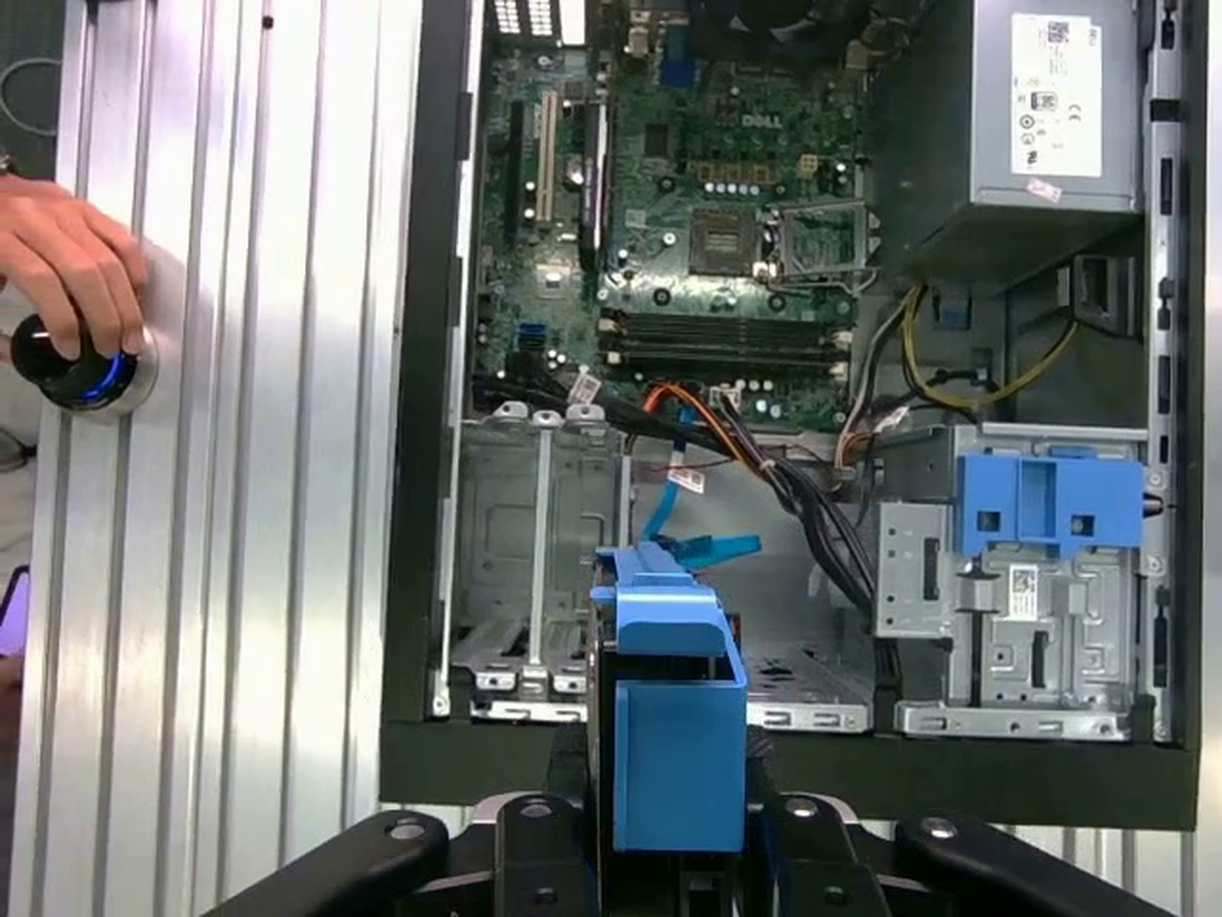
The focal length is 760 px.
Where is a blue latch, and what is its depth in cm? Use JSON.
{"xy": [1072, 501], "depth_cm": 33.4}
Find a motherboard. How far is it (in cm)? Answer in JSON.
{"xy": [676, 230], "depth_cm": 49.3}
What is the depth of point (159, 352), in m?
0.503
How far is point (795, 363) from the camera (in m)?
0.475
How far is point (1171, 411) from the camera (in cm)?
33.9
